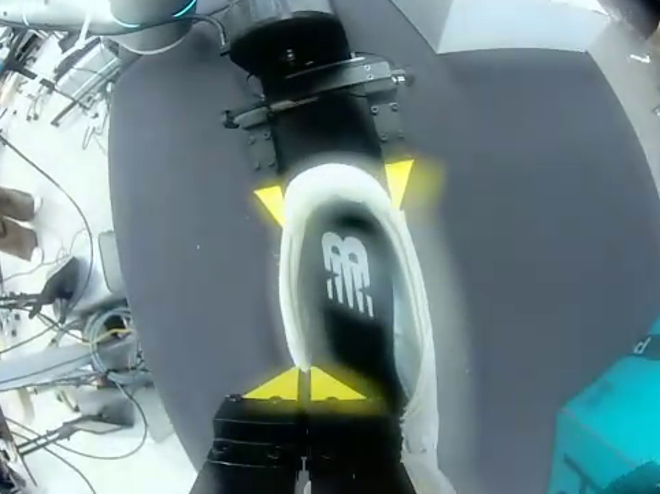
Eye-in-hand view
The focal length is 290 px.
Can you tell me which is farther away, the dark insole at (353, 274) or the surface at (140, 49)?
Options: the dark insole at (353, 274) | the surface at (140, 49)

the surface at (140, 49)

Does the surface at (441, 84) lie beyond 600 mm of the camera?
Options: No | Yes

No

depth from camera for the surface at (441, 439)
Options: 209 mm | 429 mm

209 mm

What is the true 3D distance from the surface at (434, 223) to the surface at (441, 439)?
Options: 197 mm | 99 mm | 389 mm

197 mm

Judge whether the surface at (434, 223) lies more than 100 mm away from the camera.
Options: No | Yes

Yes

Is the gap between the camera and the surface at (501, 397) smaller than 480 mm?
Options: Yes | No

Yes

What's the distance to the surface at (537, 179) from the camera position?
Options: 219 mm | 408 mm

219 mm

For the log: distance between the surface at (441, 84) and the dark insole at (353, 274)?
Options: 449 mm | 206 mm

206 mm

